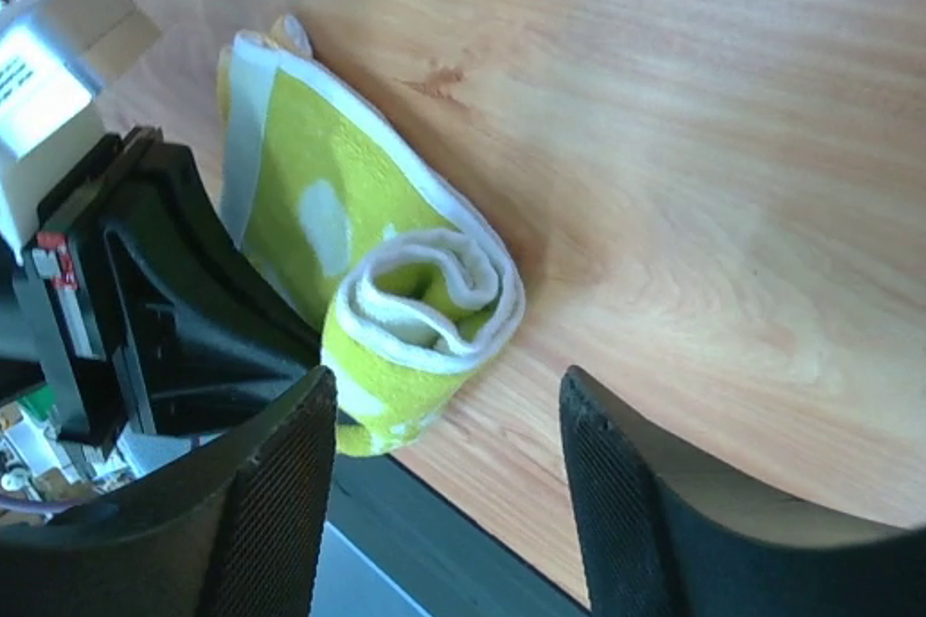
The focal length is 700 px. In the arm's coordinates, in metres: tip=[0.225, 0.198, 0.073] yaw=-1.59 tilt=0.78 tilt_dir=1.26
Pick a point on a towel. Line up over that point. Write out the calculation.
Towel: at (383, 258)
Going straight down, the gripper lands at: (608, 260)
Gap right in the image ≈ -0.048 m
Gap up in the image ≈ -0.004 m
Image right, in the arm's axes = (cos(yaw), sin(yaw)) = (cos(-1.59), sin(-1.59)) = (-0.019, -1.000)
Image up, in the arm's axes = (-sin(yaw), cos(yaw)) = (1.000, -0.019)
Move = gap right * image right + gap up * image up = -0.048 * (-0.019, -1.000) + (-0.004) * (1.000, -0.019) = (-0.003, 0.048) m
Target = tip + move = (0.225, 0.198) + (-0.003, 0.048) = (0.222, 0.246) m
Length of the move = sqrt((-0.003)^2 + 0.048^2) = 0.048 m
Lined up before moving (within 0.02 m)? 0.048 >= 0.02, so no
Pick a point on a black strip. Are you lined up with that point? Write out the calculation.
Black strip: at (484, 594)
Going straight down, the gripper lands at: (608, 260)
Gap right in the image ≈ -0.039 m
Gap up in the image ≈ -0.222 m
Image right, in the arm's axes = (cos(yaw), sin(yaw)) = (cos(-1.59), sin(-1.59)) = (-0.019, -1.000)
Image up, in the arm's axes = (-sin(yaw), cos(yaw)) = (1.000, -0.019)
Move = gap right * image right + gap up * image up = -0.039 * (-0.019, -1.000) + (-0.222) * (1.000, -0.019) = (-0.221, 0.043) m
Target = tip + move = (0.225, 0.198) + (-0.221, 0.043) = (0.004, 0.241) m
Length of the move = sqrt((-0.221)^2 + 0.043^2) = 0.225 m
Lined up (within 0.02 m)? 0.225 >= 0.02, so no
